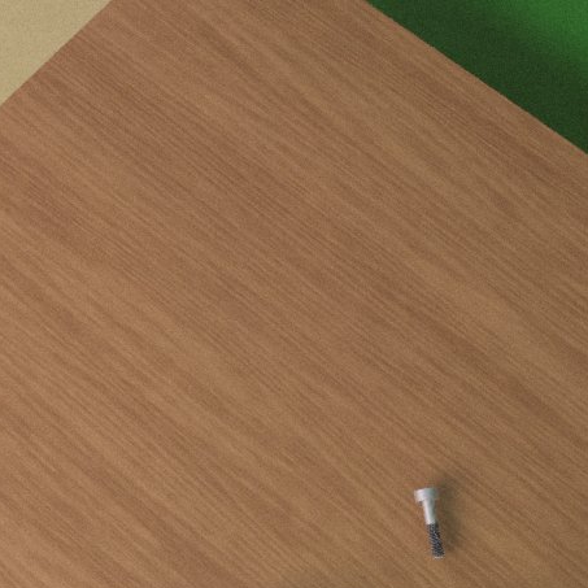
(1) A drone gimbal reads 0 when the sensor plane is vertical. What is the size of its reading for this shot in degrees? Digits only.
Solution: 70
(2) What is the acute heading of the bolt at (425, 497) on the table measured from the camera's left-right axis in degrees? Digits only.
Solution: 81
